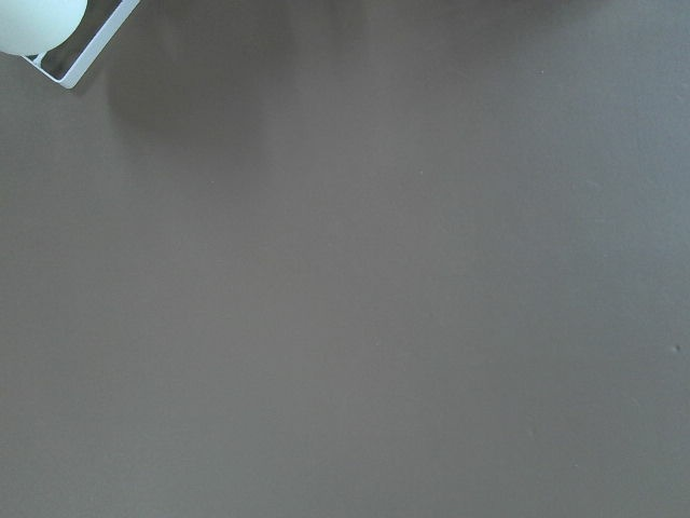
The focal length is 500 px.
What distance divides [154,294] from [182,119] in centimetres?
13.2

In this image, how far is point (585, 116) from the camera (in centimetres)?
37.3

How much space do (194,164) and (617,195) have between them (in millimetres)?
315

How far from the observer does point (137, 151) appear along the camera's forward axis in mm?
373

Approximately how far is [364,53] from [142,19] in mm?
168

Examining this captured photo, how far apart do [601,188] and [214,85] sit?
0.30 m

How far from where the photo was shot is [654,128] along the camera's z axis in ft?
1.22

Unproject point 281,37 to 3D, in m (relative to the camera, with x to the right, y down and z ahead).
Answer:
(-0.047, -0.168, 0.374)

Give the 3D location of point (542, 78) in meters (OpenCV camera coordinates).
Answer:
(0.147, -0.137, 0.373)

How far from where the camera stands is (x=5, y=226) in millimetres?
373

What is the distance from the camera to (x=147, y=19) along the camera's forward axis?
1.230 feet

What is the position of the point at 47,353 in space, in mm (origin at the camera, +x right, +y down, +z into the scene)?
(-221, 68, 371)

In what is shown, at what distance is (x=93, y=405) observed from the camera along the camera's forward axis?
1.215ft

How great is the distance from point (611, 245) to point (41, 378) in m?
0.43

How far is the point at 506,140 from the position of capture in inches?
14.67

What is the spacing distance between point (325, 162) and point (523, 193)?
14.9cm

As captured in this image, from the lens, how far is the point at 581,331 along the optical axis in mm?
370

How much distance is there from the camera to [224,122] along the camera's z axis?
1.225ft
